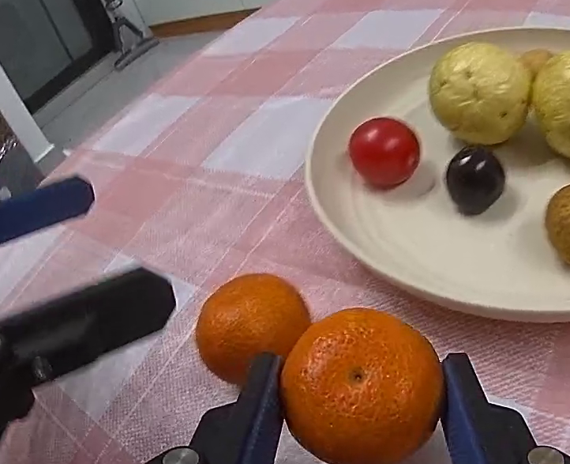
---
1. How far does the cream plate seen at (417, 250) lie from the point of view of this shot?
About 18.2 centimetres.
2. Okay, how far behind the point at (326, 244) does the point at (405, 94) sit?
About 4.3 centimetres.
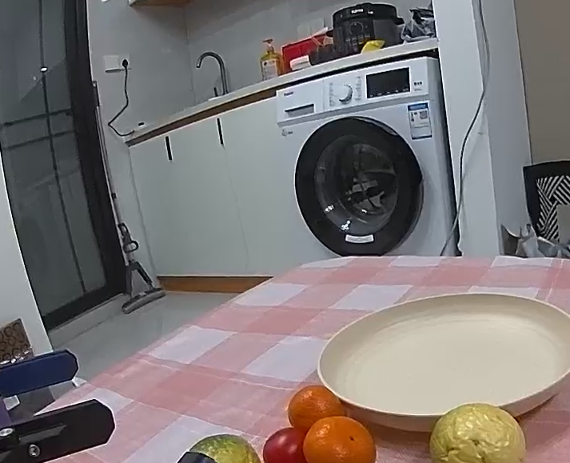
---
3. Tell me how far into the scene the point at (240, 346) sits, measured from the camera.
About 48.4 centimetres.
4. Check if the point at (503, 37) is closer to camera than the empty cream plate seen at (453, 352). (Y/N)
N.
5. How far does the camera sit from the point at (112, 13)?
About 243.7 centimetres.
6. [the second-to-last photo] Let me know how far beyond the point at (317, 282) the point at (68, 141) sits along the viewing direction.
About 159.0 centimetres.
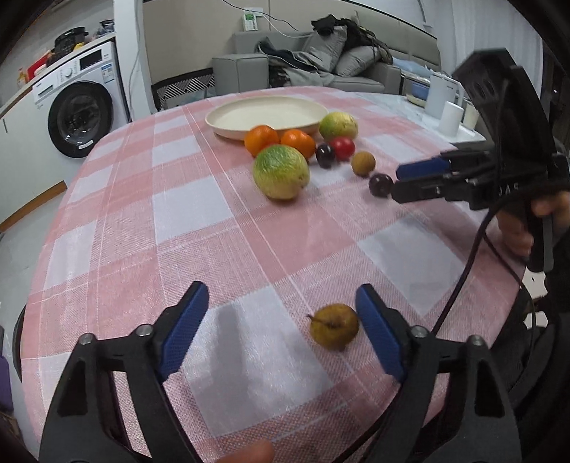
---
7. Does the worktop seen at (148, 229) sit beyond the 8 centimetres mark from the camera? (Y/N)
Y.
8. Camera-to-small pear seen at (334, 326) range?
About 10.5 centimetres.
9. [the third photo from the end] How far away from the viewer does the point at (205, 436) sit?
About 8.9 centimetres.
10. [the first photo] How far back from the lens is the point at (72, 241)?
About 29.4 centimetres.
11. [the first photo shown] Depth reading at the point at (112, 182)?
About 32.7 centimetres.
